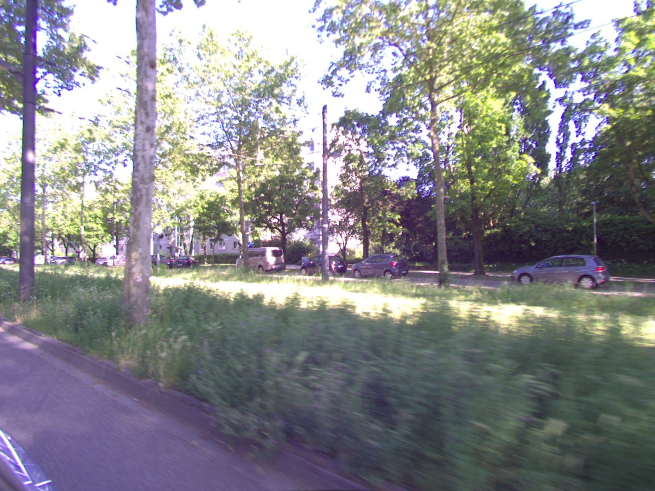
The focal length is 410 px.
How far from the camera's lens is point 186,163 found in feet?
111

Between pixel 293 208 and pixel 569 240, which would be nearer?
pixel 569 240

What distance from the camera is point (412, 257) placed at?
119 feet

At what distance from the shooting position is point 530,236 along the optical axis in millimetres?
28846

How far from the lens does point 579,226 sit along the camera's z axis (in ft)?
88.9

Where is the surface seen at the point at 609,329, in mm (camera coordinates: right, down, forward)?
(4765, 1377, 6823)

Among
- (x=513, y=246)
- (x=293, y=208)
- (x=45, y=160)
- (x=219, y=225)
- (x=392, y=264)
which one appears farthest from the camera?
(x=45, y=160)

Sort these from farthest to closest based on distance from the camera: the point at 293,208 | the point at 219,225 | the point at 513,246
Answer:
1. the point at 219,225
2. the point at 293,208
3. the point at 513,246

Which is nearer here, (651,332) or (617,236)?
(651,332)

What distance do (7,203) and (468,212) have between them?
61108 millimetres

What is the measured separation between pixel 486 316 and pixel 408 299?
3.48m

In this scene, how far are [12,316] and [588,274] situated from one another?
20636 mm

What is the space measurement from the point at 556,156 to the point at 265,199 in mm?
23163

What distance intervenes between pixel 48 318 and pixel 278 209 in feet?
101

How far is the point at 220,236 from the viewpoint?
43630 mm

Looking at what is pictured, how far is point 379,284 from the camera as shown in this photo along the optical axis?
14.6m

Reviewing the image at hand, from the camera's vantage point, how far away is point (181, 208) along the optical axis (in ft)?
178

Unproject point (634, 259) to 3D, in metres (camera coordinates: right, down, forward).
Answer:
(19.60, 0.85, 25.73)

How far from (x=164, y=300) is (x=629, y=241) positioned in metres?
28.5

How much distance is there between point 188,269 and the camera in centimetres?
4402

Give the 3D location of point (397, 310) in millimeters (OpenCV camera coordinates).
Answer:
(1614, 1460, 9403)

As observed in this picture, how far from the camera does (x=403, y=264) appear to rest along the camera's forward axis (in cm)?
2516
